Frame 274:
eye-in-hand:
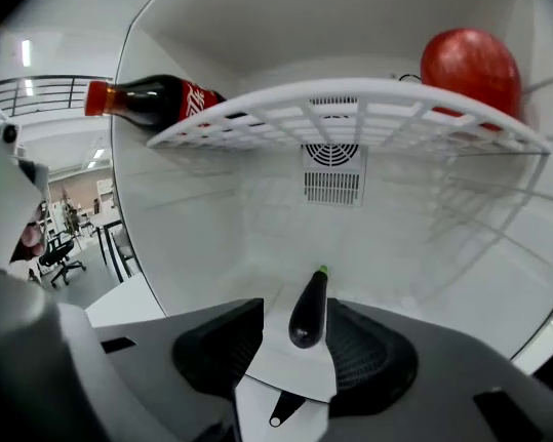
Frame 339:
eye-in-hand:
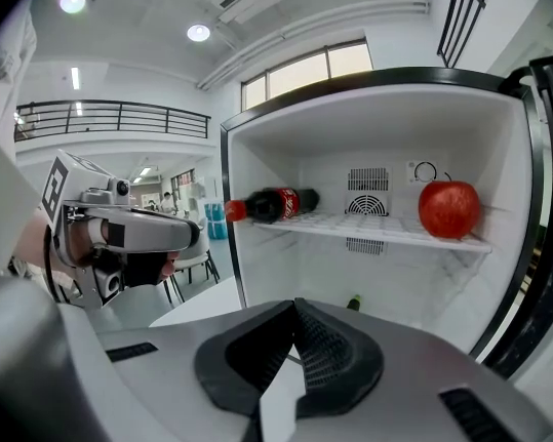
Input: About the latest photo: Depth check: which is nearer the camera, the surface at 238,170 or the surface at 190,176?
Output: surface at 238,170
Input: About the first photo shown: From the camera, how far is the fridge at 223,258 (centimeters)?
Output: 28.3
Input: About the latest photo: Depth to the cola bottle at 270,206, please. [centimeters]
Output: 24.5
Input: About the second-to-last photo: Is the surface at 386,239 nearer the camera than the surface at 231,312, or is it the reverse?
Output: surface at 231,312
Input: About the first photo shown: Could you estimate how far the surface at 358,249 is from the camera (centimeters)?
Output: 24.1
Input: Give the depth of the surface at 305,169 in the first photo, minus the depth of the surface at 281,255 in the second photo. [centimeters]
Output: -11.9
